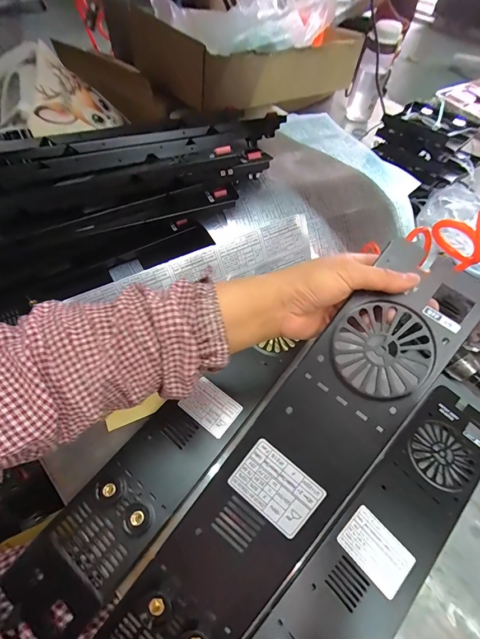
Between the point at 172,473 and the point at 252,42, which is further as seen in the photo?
the point at 252,42

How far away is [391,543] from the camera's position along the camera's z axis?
0.331 metres

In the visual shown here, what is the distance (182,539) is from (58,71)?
2.485 feet

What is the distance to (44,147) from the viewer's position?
43.1 centimetres

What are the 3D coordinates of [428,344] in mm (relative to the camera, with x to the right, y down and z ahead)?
(157, 22, 259)

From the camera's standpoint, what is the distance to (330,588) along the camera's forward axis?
0.303 m

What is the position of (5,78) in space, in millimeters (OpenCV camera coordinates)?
(-399, -409, 550)

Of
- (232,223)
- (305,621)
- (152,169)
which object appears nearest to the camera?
(305,621)

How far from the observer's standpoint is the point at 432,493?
362 mm

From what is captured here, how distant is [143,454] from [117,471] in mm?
32

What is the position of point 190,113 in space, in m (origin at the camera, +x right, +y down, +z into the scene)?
(-0.095, -0.393, 0.615)

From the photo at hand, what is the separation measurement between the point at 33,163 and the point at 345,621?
653 mm

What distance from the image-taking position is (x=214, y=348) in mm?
254

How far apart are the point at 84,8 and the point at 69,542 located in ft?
3.317

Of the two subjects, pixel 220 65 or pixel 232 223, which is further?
pixel 220 65

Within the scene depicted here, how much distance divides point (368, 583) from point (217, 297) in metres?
0.331

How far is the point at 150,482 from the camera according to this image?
13.69 inches

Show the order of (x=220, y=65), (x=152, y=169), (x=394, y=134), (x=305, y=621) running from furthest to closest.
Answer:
(x=394, y=134) > (x=220, y=65) > (x=152, y=169) > (x=305, y=621)

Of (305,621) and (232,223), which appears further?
(232,223)

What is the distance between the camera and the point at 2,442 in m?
0.217

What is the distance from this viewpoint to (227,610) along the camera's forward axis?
0.252 m

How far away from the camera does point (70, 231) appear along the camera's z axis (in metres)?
0.436

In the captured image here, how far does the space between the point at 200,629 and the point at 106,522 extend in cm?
13.9
